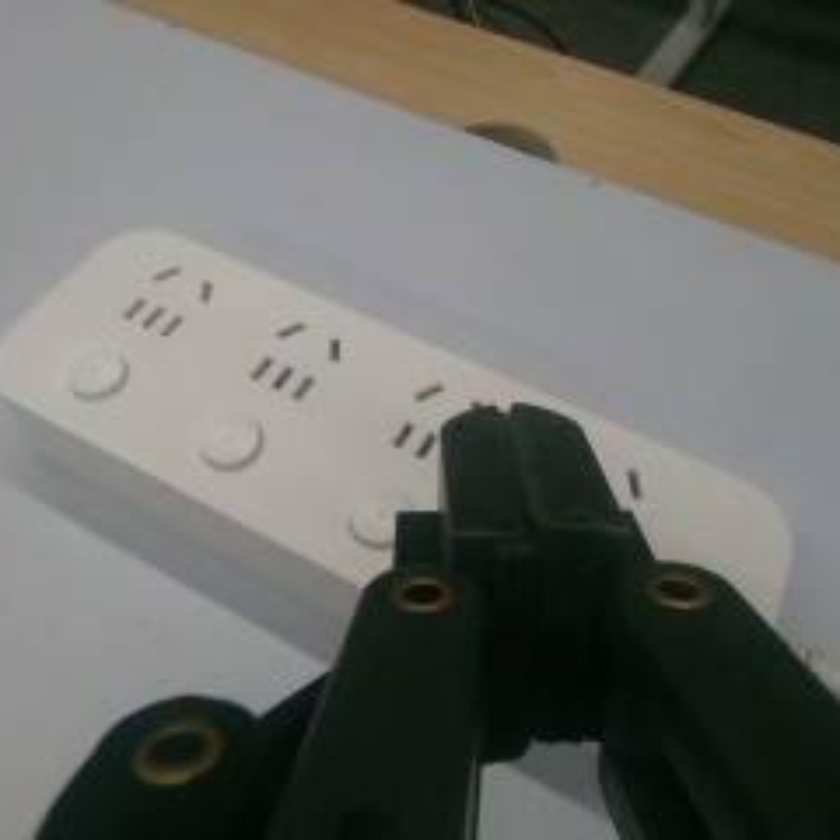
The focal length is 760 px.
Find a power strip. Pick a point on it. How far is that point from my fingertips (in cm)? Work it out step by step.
Where the fingertips would meet: pixel (482, 463), depth ≈ 11.2 cm
Power strip: pixel (208, 383), depth ≈ 19.2 cm
Ahead = object depth - fingertip depth = 19.2 - 11.2 = 8.0 cm
Right of the fingertips ≈ -6.3 cm
Down from the fingertips ≈ -1.6 cm
Distance = √(ahead² + right² + down²) = √(8.0² + (-6.3)² + (-1.6)²) = 10.3 cm
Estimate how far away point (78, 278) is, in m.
0.209
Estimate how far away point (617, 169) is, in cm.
31.4
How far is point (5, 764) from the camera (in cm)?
17.3
